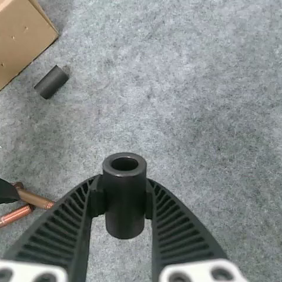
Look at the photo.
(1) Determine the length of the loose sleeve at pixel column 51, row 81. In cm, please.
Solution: approx. 3.5 centimetres
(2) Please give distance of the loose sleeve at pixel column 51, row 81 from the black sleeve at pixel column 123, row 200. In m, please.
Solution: approx. 0.202 metres
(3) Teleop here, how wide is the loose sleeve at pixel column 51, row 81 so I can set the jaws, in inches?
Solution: approx. 0.7 inches
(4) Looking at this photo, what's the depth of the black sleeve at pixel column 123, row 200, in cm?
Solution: approx. 11.4 centimetres
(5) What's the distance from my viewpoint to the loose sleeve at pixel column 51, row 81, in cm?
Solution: approx. 27.5 centimetres
